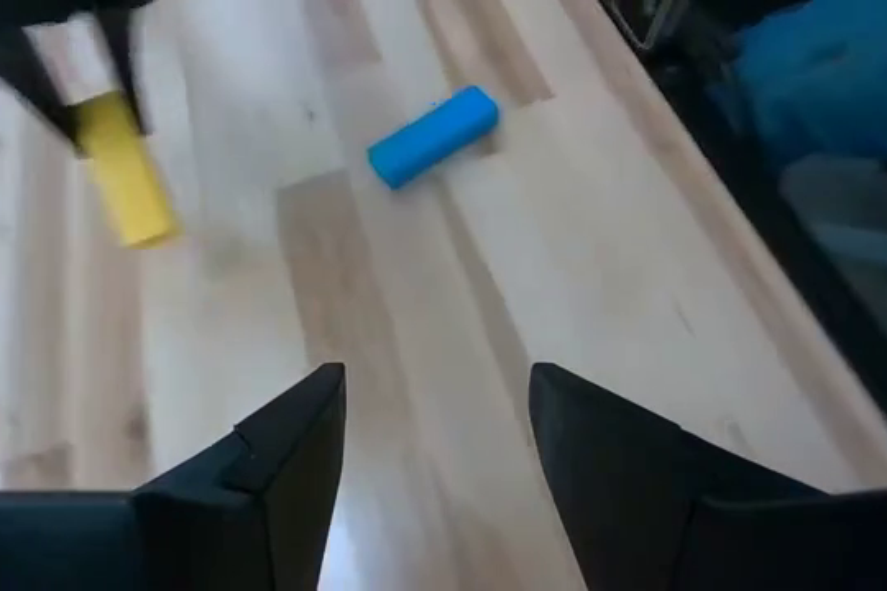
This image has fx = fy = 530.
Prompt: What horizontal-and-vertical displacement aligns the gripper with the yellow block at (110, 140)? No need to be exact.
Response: 142 millimeters left, 41 millimeters up

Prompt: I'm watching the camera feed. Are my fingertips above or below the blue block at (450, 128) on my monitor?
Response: below

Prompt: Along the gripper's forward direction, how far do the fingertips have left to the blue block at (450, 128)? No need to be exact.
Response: 212 millimeters

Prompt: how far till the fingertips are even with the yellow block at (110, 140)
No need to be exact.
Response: 164 millimeters

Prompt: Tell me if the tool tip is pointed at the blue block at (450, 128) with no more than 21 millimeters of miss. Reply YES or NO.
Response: NO

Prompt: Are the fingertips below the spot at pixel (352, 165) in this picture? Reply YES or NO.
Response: YES

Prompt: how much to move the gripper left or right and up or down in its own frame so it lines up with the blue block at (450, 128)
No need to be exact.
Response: 24 millimeters right, 44 millimeters up

